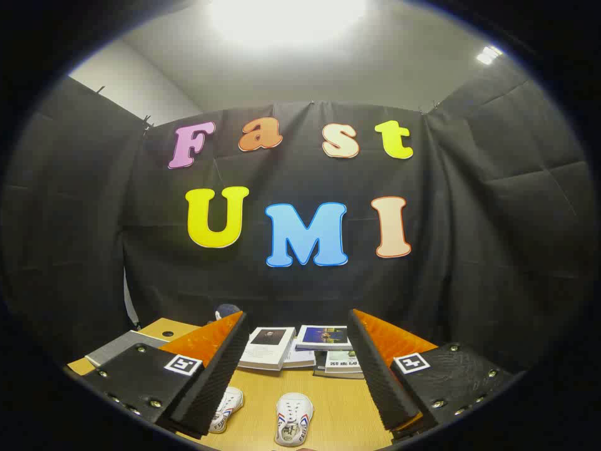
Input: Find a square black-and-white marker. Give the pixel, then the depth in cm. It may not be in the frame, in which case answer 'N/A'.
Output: (183, 364), 5.8 cm
